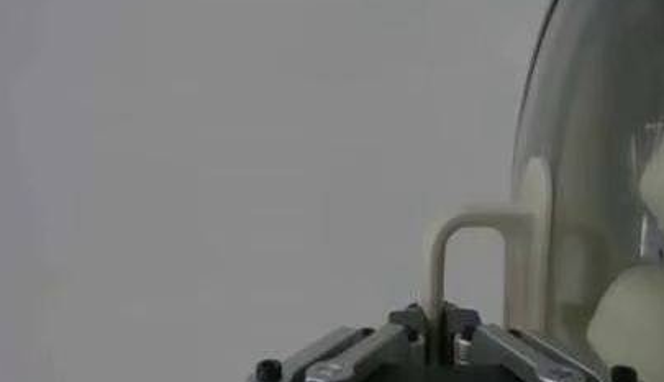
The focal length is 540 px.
### What distance separates the spot at <12, 317> from the camera, in cm?
about 55.5 centimetres

### Please report the distance between the lens and the spot at <412, 35>. In cm, please.
about 50.9 centimetres

### How far is the spot at <112, 351> from me, looking through this camera, in cm?
about 54.7 centimetres

### Determine the distance from the spot at <374, 312> to the spot at <235, 272>. In cm, please.
about 13.9 centimetres

### If I'm looking through this camera, how far away is the spot at <235, 272>, in cm?
about 53.6 centimetres

### Calculate the distance from the spot at <412, 35> to the spot at <12, 317>. In cm, please.
about 46.3 centimetres

### Say the depth of the spot at <451, 191>. In cm, please.
about 51.0 centimetres

